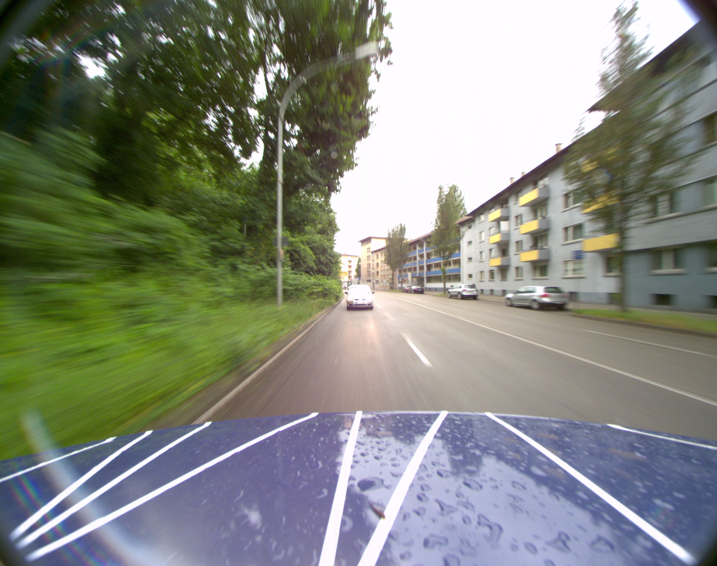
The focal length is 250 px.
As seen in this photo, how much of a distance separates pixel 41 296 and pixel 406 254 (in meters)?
53.5

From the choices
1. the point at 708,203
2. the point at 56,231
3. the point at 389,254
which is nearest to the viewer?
the point at 56,231

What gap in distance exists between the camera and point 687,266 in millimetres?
11785

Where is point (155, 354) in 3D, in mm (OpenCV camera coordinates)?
(-3425, 1146, 4223)

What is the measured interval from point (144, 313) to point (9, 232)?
2225 millimetres

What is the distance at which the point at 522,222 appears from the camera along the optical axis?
2613cm

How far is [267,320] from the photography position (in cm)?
711

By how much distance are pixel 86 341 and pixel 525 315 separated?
17856 millimetres

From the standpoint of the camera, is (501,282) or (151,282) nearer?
(151,282)

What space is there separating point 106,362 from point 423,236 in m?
62.8

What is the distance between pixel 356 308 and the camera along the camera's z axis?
15.2 meters

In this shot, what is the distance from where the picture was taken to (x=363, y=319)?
13.2m

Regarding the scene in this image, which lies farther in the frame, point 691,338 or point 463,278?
point 463,278

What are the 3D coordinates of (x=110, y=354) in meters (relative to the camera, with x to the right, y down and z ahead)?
(-3.63, 1.01, 3.66)

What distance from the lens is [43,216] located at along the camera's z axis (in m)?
4.57

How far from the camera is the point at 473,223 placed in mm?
39511

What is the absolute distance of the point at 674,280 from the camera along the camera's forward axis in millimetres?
12315

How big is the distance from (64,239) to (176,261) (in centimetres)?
320

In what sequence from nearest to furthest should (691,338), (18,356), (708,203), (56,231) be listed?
(18,356)
(56,231)
(691,338)
(708,203)

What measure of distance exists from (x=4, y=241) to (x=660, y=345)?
14.6m

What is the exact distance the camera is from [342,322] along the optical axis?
11.1 meters

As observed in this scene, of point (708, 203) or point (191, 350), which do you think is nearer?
point (191, 350)

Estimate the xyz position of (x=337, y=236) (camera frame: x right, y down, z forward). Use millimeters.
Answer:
(-4813, -10731, 54413)
